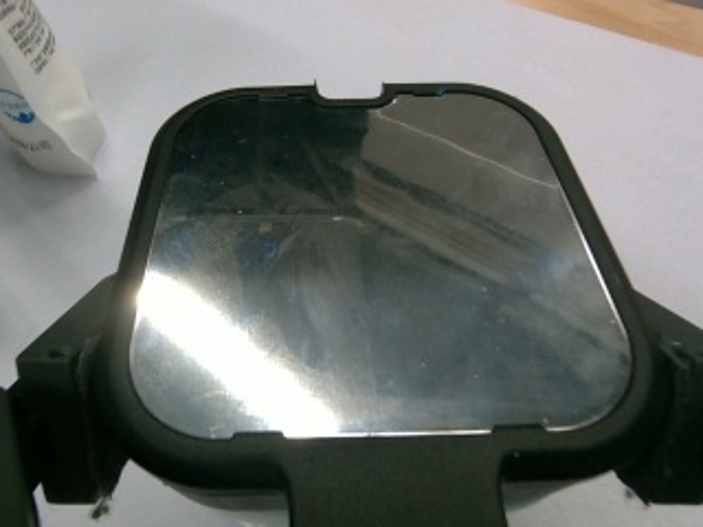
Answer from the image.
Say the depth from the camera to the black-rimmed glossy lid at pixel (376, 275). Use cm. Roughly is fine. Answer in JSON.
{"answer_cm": 8}
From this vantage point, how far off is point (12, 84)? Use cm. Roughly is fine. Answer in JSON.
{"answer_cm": 17}
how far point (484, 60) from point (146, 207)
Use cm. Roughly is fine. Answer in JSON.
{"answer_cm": 22}
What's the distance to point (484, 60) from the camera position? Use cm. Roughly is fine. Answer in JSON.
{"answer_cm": 25}
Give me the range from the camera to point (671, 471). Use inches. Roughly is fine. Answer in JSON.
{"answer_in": 3}
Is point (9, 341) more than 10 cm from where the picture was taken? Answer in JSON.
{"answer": true}
